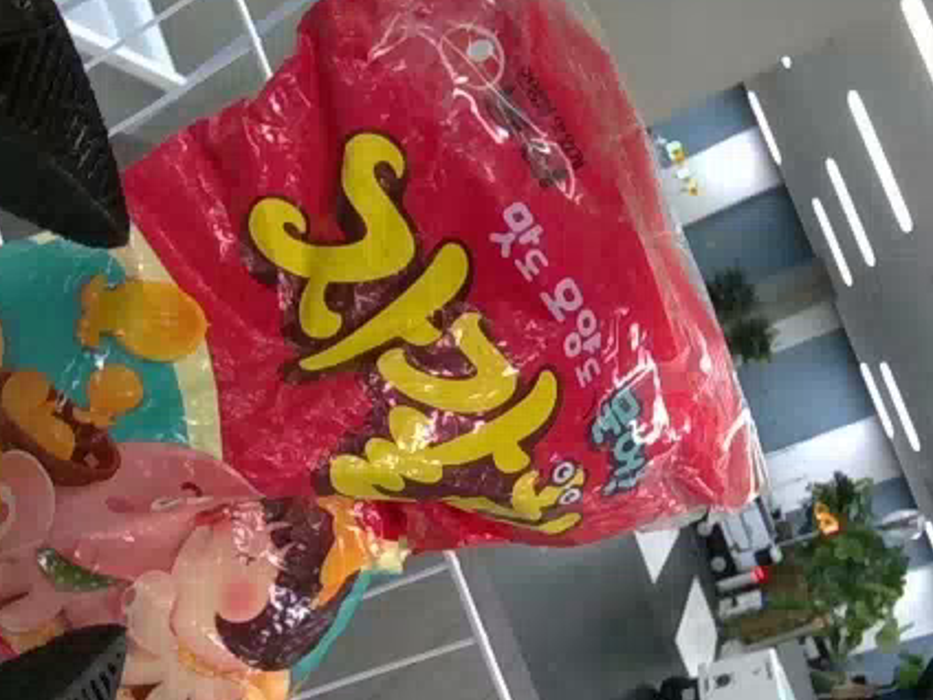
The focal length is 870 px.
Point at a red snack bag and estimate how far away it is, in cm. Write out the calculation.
Location: (432, 256)
Edges: (211, 356), (656, 182)
Span in pixels = sqrt((656 - 211)^2 + (356 - 182)^2) = 478 px
True span ≈ 11.1 cm
Distance = focal length * true span / span in pixels = 870 * 11.1 / 478 = 20.2 cm
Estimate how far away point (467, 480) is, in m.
0.192
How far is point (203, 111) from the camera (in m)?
1.474
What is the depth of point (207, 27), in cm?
145.1
